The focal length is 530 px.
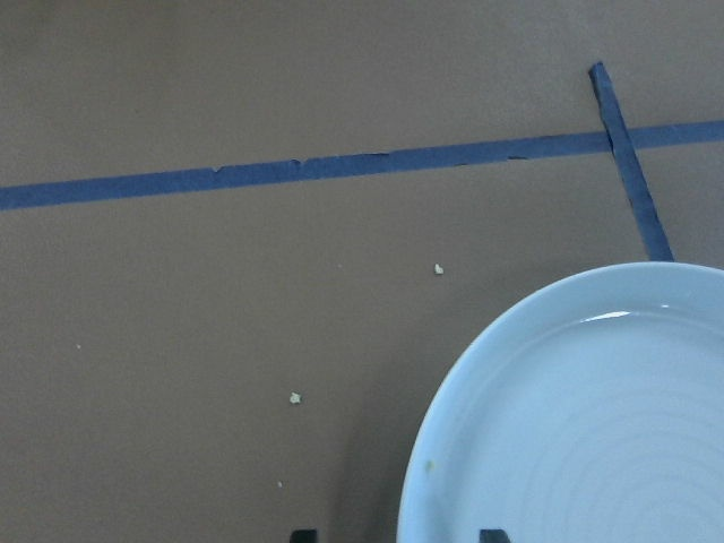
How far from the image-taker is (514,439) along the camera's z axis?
0.17 m

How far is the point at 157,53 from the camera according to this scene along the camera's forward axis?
0.735 ft

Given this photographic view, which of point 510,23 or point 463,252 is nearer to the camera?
point 463,252

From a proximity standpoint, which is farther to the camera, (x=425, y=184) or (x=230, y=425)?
(x=425, y=184)

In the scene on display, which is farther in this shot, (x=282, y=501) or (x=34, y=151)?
(x=34, y=151)

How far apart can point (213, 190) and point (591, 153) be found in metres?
0.16

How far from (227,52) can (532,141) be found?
0.444 ft

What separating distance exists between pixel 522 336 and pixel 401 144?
0.304 feet

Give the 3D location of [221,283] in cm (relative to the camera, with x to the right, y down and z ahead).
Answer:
(-5.2, 0.3, 19.3)

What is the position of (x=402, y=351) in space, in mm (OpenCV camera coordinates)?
(14, 27, 189)

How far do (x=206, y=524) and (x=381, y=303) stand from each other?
0.09 meters

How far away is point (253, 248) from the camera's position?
7.81 inches

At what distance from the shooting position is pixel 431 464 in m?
0.16

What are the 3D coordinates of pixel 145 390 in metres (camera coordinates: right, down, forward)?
(-0.074, 0.040, 0.179)

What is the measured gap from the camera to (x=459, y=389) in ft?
0.55

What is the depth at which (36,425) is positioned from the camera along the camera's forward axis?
0.17m

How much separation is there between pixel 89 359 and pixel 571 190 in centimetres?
19.3

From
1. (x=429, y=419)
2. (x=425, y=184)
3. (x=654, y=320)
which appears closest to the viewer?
(x=429, y=419)

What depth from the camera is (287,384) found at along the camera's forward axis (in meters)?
0.18

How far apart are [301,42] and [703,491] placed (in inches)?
9.05

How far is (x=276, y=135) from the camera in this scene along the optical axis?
21.5cm

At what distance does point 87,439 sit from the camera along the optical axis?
173 mm

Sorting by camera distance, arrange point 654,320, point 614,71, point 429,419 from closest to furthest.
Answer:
point 429,419
point 654,320
point 614,71
